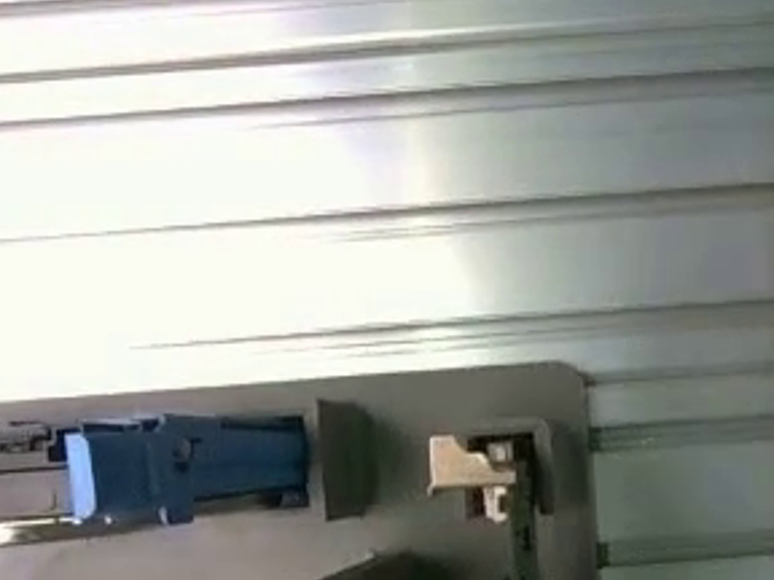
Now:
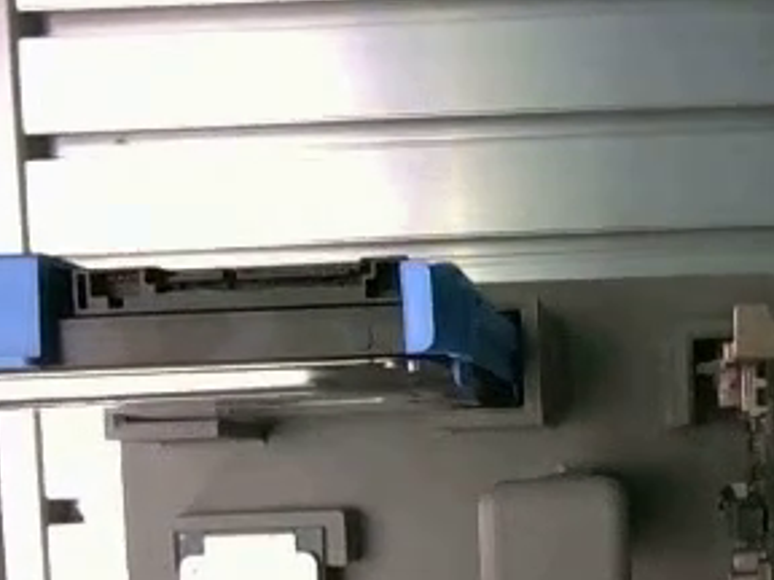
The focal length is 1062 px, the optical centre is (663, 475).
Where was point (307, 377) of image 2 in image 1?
[3, 534]
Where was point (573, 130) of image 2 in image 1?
[372, 229]
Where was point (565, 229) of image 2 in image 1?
[378, 323]
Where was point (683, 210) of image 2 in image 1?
[480, 303]
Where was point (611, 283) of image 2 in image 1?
[411, 376]
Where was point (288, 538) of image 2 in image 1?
out of view
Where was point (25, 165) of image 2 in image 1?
out of view
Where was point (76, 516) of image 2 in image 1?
out of view
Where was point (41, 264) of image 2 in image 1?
out of view
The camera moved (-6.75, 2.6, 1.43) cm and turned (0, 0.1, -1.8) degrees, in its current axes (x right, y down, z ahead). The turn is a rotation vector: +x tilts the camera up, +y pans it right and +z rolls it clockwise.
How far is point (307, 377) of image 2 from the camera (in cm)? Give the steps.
Same point in image 1: (3, 534)
Lens distortion: too large to triangulate
Depth ≈ 19.8 cm
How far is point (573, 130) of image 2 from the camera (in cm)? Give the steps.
Same point in image 1: (372, 229)
Lens distortion: small
With the camera's turn undone = (372, 229) rotated by (0, -0.1, 1.8) degrees = (378, 220)
Parallax in x = 378 - 573 = -195 px
Pixels from centre = 378 - 663 = -285 px
Depth = (focal length * move right - pixels from centre * move ahead) / parallax = (1062 * (-6.75) - (-285) * 1.43) / (-195) = (-7168.5 - (-407.55)) / (-195) = -6760.95 / (-195) = 34.7 cm
